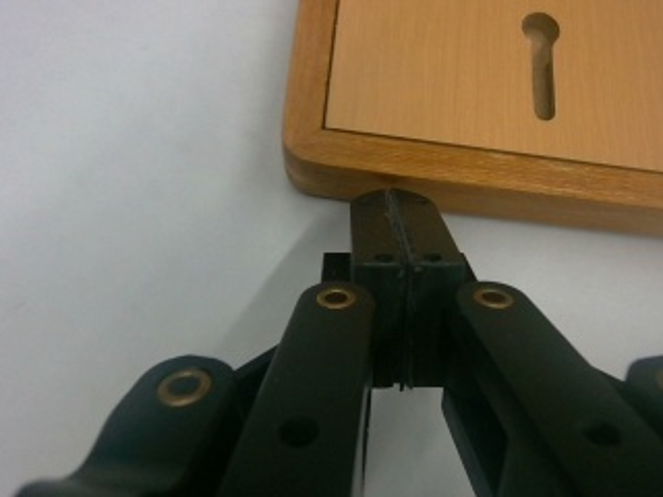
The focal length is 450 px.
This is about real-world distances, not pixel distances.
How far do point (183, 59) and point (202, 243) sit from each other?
0.053 metres

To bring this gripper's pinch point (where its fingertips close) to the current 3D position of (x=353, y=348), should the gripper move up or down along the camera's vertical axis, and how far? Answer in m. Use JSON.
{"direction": "down", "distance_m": 0.019}

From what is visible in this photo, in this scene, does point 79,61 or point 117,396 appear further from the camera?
point 79,61

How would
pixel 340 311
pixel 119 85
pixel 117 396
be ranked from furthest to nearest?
pixel 119 85
pixel 117 396
pixel 340 311

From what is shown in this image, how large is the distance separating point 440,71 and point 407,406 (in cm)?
8.0

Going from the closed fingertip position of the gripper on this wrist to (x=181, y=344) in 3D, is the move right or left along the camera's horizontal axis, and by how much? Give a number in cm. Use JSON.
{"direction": "left", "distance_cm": 4.6}

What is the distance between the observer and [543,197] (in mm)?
103

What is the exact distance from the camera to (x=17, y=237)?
0.110m

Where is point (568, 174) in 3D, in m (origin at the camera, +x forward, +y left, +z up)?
(0.102, -0.056, 0.017)

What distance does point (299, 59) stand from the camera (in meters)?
0.107

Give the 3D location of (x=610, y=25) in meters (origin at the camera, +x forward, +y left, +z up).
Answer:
(0.113, -0.073, 0.059)

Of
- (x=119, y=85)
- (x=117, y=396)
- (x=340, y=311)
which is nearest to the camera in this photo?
(x=340, y=311)

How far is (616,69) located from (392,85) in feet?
0.193

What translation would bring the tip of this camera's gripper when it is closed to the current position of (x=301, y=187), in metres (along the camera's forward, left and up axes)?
(0.007, 0.019, 0.011)

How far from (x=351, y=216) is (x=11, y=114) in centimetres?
9.2

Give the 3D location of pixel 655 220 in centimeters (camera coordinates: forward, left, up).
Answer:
(10.7, -8.1, 0.7)

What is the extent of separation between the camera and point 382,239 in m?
0.086

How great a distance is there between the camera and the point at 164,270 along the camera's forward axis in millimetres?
109

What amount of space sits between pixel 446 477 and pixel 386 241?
5.8 centimetres

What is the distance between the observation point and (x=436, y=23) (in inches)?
4.40

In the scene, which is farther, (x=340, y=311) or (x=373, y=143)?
(x=373, y=143)

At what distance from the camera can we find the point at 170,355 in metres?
0.104

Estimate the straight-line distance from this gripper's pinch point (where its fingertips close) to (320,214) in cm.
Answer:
1.7

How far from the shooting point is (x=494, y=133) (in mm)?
104

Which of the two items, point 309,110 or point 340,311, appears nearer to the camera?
point 340,311

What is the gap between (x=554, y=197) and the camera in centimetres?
10.2

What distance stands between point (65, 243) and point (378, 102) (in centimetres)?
8.1
